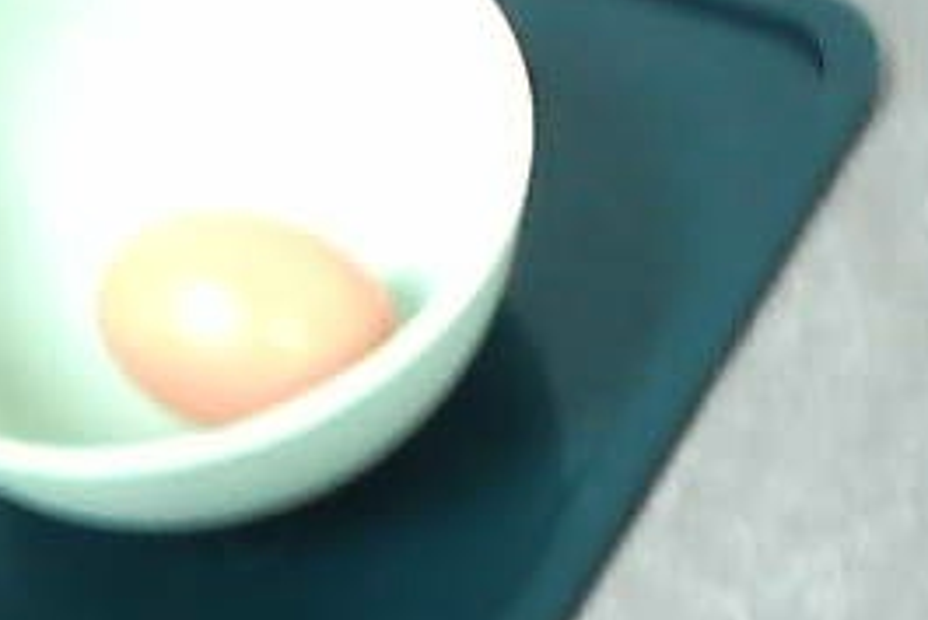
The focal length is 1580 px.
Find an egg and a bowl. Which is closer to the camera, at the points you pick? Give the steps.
Egg: at (229, 313), depth ≈ 28.3 cm
Bowl: at (260, 50), depth ≈ 32.6 cm
Comparison: 28.3 < 32.6
Answer: egg
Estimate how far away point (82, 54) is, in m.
0.324
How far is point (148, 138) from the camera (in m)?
0.333
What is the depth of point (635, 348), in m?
0.320
